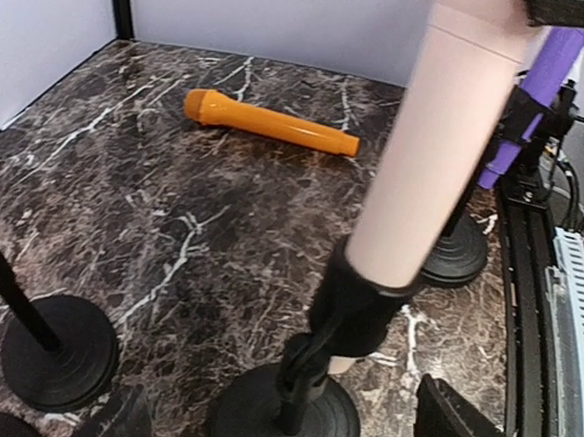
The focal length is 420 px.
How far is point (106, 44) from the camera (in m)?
0.790
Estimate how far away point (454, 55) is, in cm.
11.1
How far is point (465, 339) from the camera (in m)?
0.342
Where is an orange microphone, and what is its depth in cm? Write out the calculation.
Position in the image: (207, 107)
Edge pixels: (186, 102), (358, 141)
Apparent span = √((358 − 186)² + (141 − 102)²) = 176 px
Physical span ≈ 22.9 cm
Distance = focal length × physical span ÷ apparent span = 420 × 22.9 ÷ 176 = 54.6 cm
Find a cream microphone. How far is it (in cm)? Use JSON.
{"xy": [480, 34], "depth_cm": 10.5}
